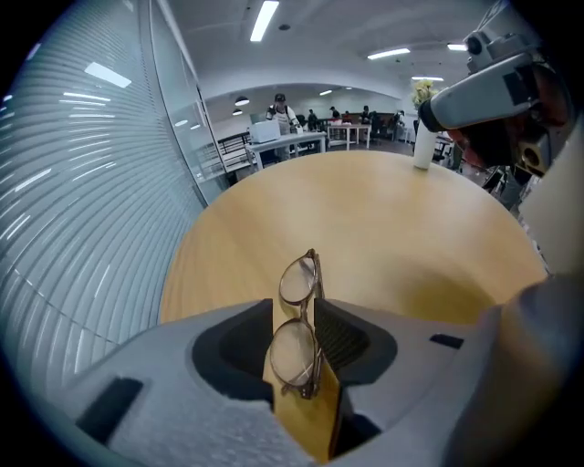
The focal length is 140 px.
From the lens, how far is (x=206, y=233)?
0.927 feet

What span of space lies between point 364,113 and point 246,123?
14.293ft

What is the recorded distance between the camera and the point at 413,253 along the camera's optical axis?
0.159 m

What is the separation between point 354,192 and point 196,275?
0.365 meters

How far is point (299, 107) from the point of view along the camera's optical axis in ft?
12.248

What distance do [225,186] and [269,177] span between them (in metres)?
2.389

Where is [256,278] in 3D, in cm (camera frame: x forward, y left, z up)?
(17.4, 4.6, -6.1)

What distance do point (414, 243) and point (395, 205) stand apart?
0.109 meters

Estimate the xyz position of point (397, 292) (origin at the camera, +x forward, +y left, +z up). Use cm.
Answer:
(12.8, -12.0, -6.8)

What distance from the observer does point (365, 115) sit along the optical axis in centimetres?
382.3

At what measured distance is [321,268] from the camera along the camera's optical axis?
0.562ft

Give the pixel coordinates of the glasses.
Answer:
(298, 279)

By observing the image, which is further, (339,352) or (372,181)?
(372,181)

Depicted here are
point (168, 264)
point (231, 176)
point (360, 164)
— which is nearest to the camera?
point (168, 264)

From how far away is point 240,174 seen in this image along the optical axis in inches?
134.91

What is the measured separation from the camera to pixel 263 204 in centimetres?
33.3

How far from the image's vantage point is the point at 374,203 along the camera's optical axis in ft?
0.867

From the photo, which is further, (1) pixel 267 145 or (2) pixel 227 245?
(1) pixel 267 145
